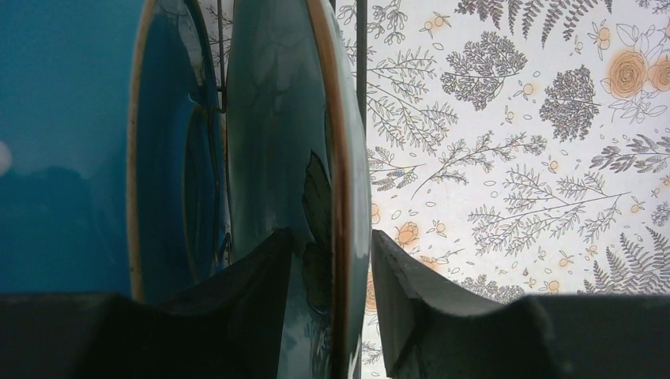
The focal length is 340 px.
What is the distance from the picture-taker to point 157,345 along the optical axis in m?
0.042

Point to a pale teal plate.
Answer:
(269, 119)

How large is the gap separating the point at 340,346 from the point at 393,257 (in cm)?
3.1

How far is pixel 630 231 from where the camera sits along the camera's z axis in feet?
1.081

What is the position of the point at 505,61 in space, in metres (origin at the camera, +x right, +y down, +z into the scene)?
(0.135, -0.106, 0.270)

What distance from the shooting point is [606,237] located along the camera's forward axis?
32.5cm

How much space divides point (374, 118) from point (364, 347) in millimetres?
197

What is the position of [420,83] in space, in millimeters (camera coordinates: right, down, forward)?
(65, -84, 260)

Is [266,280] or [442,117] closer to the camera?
[266,280]

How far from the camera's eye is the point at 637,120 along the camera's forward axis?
1.002ft

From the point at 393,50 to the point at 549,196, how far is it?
0.192 metres

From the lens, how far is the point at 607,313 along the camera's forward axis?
0.108 feet

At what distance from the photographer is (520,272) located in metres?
0.314

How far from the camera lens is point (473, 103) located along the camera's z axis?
0.892 ft

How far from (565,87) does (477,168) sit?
10.3 cm

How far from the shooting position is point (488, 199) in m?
0.292

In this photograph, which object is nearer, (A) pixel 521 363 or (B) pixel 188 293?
(A) pixel 521 363

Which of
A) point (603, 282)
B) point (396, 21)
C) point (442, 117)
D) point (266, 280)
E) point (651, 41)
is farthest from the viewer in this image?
point (603, 282)

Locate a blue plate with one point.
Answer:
(62, 142)
